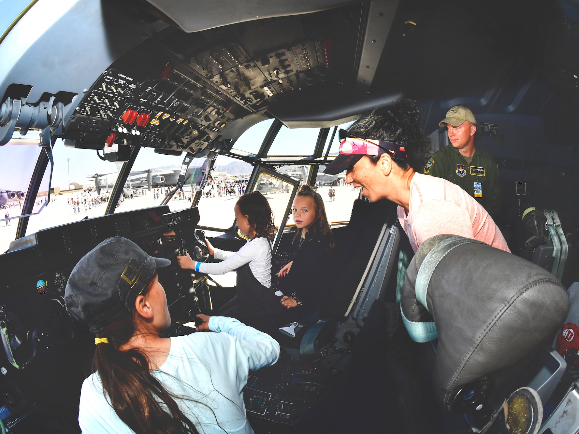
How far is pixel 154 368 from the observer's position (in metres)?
0.87

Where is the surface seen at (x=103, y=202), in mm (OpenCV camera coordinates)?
(-1821, -144, 2842)

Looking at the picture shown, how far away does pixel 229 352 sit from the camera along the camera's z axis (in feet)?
3.26

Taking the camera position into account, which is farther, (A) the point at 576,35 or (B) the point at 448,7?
(B) the point at 448,7

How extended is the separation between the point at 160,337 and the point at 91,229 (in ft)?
2.64

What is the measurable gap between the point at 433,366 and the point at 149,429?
31.1 inches

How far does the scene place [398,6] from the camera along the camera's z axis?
938mm

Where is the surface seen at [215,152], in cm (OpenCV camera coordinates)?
(-51, -44, 201)

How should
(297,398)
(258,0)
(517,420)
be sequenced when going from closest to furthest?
(517,420), (258,0), (297,398)

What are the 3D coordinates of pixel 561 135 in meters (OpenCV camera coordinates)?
(0.69, -0.21, 0.77)

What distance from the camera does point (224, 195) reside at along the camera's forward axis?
2075mm

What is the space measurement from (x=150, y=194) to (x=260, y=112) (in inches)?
67.0

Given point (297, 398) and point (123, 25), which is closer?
point (123, 25)

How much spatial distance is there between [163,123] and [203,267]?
0.88 metres

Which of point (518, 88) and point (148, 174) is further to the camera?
point (148, 174)

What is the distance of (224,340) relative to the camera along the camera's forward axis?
39.5 inches

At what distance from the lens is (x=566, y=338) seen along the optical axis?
2.25 feet

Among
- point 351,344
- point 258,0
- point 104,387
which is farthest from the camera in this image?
point 351,344

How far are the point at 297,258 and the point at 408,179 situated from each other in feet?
3.86

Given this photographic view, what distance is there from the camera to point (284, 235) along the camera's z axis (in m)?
2.03

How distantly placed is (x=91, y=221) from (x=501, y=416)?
169cm

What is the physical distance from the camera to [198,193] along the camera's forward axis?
2340 mm

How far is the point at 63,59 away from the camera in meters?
1.14
